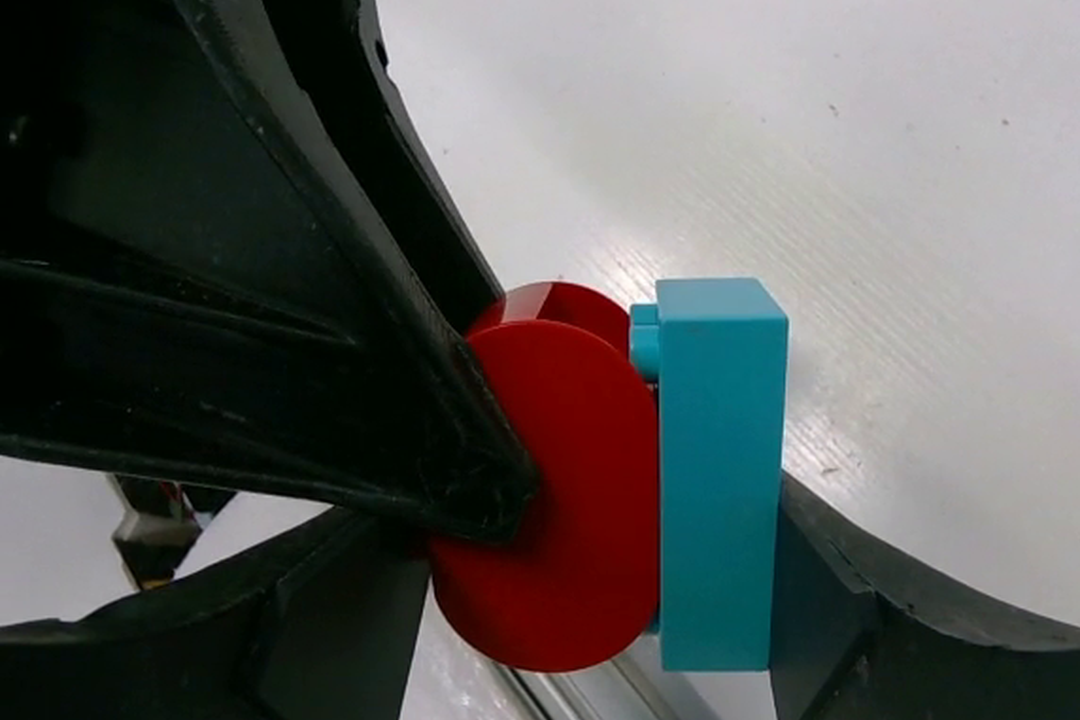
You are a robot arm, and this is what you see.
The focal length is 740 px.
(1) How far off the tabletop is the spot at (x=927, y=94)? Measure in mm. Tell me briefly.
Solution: Its height is 0 millimetres.
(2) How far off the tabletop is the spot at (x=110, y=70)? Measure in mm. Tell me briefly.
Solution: It's 282 millimetres up.
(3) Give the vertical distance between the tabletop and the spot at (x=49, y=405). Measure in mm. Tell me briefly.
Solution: Its height is 270 millimetres.
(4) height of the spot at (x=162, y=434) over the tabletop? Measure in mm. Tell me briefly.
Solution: Its height is 262 millimetres.
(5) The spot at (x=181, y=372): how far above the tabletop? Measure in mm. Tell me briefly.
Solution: It's 263 millimetres up.
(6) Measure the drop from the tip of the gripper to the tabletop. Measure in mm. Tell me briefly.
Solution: The drop is 195 millimetres.
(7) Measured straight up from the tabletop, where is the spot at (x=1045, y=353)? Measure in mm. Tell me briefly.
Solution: It's 0 millimetres up.
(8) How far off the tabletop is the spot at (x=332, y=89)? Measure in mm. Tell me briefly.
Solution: Its height is 242 millimetres.
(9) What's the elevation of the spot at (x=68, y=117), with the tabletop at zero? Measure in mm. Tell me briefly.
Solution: Its height is 281 millimetres.
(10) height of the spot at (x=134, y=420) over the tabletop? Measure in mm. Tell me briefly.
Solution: It's 264 millimetres up.
